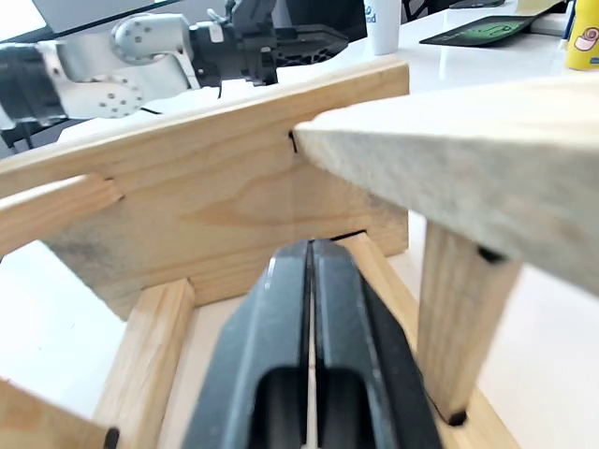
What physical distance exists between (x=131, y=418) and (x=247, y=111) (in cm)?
17.6

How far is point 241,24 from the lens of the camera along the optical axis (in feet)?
0.858

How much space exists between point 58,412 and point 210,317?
0.105 m

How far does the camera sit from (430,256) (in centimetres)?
7.5

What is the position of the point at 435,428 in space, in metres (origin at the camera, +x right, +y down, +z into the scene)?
(0.022, 0.032, 0.047)

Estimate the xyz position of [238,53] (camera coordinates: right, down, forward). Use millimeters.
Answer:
(-65, -179, 278)

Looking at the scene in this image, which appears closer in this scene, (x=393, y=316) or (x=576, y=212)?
(x=576, y=212)

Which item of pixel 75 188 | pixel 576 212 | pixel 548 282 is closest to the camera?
pixel 576 212

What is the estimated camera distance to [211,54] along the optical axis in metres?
0.286

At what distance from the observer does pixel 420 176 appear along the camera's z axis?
6.3 cm

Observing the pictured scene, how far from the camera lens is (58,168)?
150 mm

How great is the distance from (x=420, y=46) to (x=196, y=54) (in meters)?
0.609

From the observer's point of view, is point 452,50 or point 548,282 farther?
point 452,50

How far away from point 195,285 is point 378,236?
14.6 centimetres

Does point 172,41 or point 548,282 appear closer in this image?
point 548,282

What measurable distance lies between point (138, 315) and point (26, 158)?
114mm

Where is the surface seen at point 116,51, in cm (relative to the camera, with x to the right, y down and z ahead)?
(-19.0, -18.7, 28.6)

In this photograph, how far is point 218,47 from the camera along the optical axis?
28.0 centimetres

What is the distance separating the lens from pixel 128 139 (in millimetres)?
149

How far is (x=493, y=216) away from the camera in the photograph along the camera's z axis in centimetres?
4.9

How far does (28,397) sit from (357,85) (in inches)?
8.00

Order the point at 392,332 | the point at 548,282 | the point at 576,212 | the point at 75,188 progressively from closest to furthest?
the point at 576,212
the point at 392,332
the point at 75,188
the point at 548,282

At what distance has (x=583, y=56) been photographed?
1.326ft
